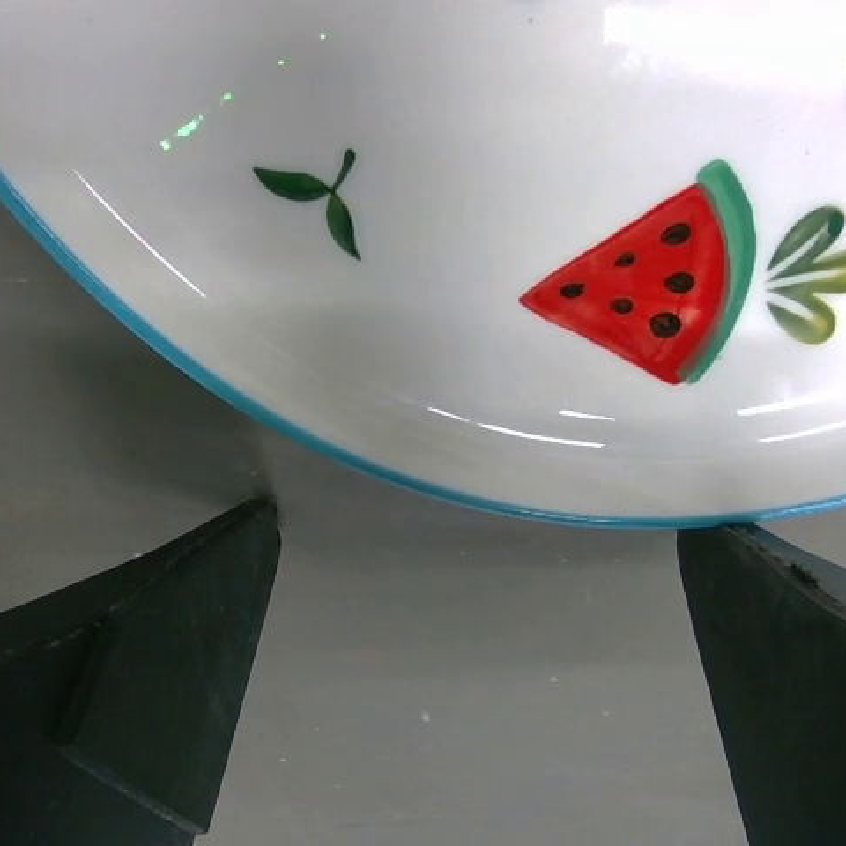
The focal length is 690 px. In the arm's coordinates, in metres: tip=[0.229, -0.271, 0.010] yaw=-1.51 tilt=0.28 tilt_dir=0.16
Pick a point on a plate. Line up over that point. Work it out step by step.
Plate: pixel (513, 212)
Spot straight below the gripper: (473, 511)
Error right in the picture ≈ 0.007 m
Error up in the picture ≈ 0.069 m
Picture right, in the arm's axes = (cos(yaw), sin(yaw)) = (cos(-1.51), sin(-1.51)) = (0.061, -0.998)
Picture up, in the arm's axes = (-sin(yaw), cos(yaw)) = (0.998, 0.061)
Move = error right * picture right + error up * picture up = 0.007 * (0.061, -0.998) + 0.069 * (0.998, 0.061) = (0.069, -0.003) m
New position = tip + move = (0.229, -0.271) + (0.069, -0.003) = (0.298, -0.274) m
Distance to move = sqrt(0.069^2 + (-0.003)^2) = 0.069 m
Lined up already (within 0.02 m)? 0.069 >= 0.02, so no
